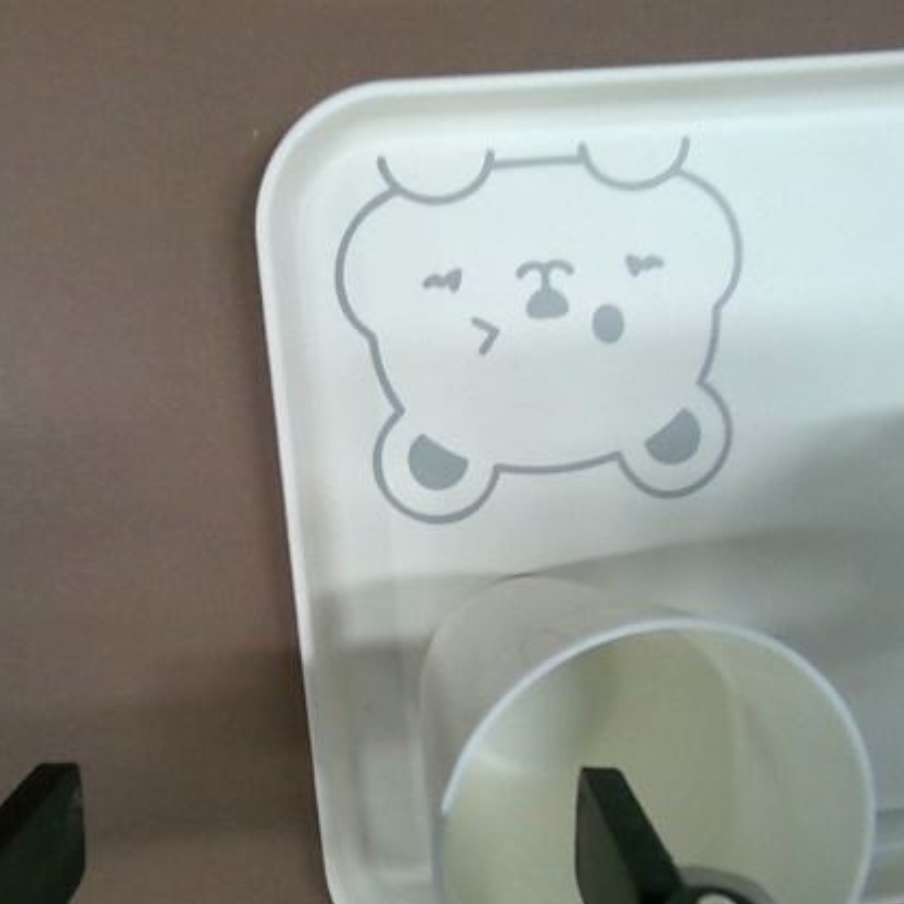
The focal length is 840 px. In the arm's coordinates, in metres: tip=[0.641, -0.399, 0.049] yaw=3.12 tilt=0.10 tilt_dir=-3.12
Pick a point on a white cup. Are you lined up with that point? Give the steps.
White cup: at (777, 772)
Going straight down, the gripper lands at: (322, 729)
Error right in the image ≈ 0.095 m
Error up in the image ≈ 0.001 m
Image right, in the arm's axes = (cos(yaw), sin(yaw)) = (cos(3.12), sin(3.12)) = (-1.000, 0.022)
Image up, in the arm's axes = (-sin(yaw), cos(yaw)) = (-0.022, -1.000)
Move = error right × image right + error up × image up = 0.095 × (-1.000, 0.022) + 0.001 × (-0.022, -1.000) = (-0.095, 0.001) m
Target = tip + move = (0.641, -0.399) + (-0.095, 0.001) = (0.546, -0.398) m
Distance to move = √((-0.095)² + 0.001²) = 0.095 m
Lined up (within 0.02 m)? 0.095 ≥ 0.02, so no
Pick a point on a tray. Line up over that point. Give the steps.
Tray: at (694, 334)
Going straight down, the gripper lands at: (322, 729)
Error right in the image ≈ 0.098 m
Error up in the image ≈ 0.097 m
Image right, in the arm's axes = (cos(yaw), sin(yaw)) = (cos(3.12), sin(3.12)) = (-1.000, 0.022)
Image up, in the arm's axes = (-sin(yaw), cos(yaw)) = (-0.022, -1.000)
Move = error right × image right + error up × image up = 0.098 × (-1.000, 0.022) + 0.097 × (-0.022, -1.000) = (-0.100, -0.095) m
Target = tip + move = (0.641, -0.399) + (-0.100, -0.095) = (0.541, -0.494) m
Distance to move = √((-0.100)² + (-0.095)²) = 0.138 m
Lined up before moving (within 0.02 m)? 0.138 ≥ 0.02, so no
